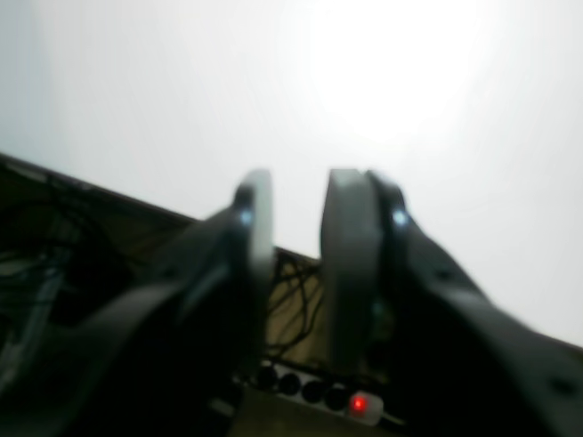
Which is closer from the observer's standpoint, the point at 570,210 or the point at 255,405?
the point at 570,210

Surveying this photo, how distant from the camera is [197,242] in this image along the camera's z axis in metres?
0.095

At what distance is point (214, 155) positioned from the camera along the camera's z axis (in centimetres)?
22.0

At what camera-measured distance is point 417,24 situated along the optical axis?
225mm

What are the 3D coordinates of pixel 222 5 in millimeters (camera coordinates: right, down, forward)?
(-33, -103, 237)

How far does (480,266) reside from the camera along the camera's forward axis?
19.7 cm

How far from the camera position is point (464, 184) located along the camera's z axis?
0.206m

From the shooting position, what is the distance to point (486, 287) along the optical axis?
0.195 m

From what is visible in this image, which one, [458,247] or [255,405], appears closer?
[458,247]

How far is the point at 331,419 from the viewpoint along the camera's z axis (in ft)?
2.949

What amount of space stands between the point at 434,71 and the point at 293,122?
2.69 inches

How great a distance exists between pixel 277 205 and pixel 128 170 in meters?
0.070

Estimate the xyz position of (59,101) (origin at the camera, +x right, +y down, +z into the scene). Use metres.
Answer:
(-0.110, -0.055, 0.234)

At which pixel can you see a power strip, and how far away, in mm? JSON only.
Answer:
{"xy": [342, 400], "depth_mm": 812}

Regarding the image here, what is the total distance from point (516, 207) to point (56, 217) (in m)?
0.968

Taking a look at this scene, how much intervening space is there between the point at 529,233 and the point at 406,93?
81 mm

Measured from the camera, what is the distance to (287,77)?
8.89 inches
